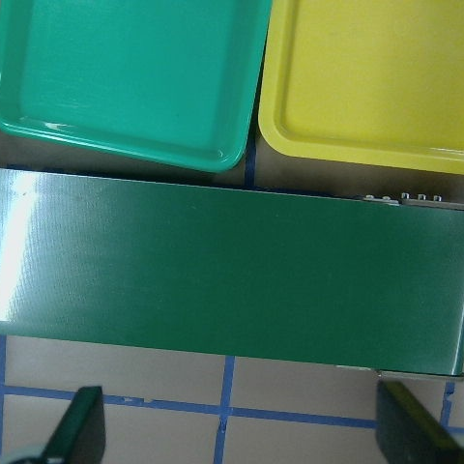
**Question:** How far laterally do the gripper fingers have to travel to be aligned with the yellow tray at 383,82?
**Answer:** For the fingers to line up with the yellow tray at 383,82, the hand should shift 16 cm to the right.

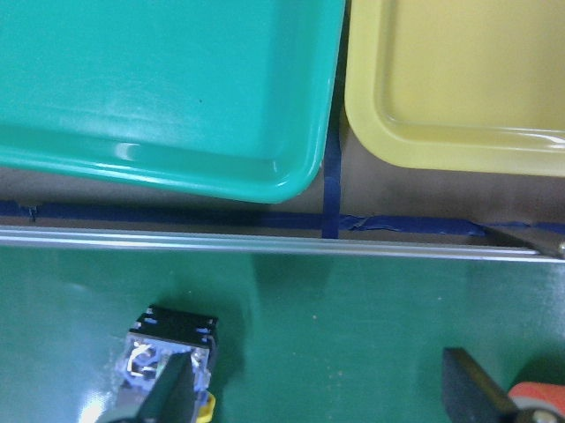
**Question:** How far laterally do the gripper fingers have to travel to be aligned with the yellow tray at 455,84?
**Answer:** For the fingers to line up with the yellow tray at 455,84, the hand should shift 8 cm to the right.

